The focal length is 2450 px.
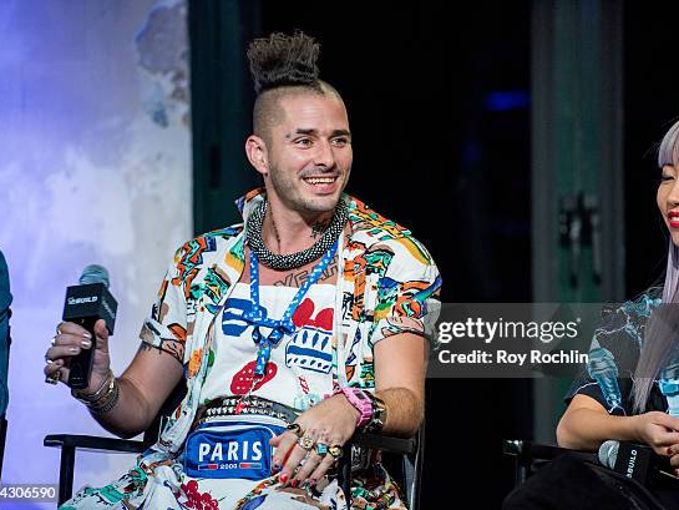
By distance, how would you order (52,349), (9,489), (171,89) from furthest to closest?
(171,89) > (9,489) > (52,349)

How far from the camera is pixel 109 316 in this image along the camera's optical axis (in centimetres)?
619

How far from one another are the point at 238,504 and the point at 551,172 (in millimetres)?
4615

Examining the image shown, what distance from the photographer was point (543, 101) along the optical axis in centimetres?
1067

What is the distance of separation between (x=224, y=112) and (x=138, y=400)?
10.5 feet

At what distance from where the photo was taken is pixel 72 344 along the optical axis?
20.3 ft

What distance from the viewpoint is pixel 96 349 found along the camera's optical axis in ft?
21.5

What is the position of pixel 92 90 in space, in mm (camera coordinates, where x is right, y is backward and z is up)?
(-974, -9686, 649)

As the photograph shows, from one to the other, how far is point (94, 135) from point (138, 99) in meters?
0.25

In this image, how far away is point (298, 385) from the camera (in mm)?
6665

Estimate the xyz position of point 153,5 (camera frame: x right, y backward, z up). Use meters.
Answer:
(-0.74, -9.84, 1.00)

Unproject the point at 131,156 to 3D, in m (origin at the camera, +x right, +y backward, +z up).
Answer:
(-0.82, -9.70, 0.39)

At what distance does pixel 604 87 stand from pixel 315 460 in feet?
16.4

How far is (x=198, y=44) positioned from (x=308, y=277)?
10.6ft

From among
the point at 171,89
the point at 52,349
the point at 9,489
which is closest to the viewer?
the point at 52,349

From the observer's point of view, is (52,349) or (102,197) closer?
(52,349)

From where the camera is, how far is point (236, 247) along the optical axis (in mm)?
7268

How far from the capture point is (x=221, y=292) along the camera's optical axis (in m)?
7.06

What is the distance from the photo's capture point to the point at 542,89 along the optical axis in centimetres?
1068

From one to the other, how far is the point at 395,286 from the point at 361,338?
0.57 feet

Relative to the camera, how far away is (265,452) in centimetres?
647

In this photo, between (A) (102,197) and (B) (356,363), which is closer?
(B) (356,363)
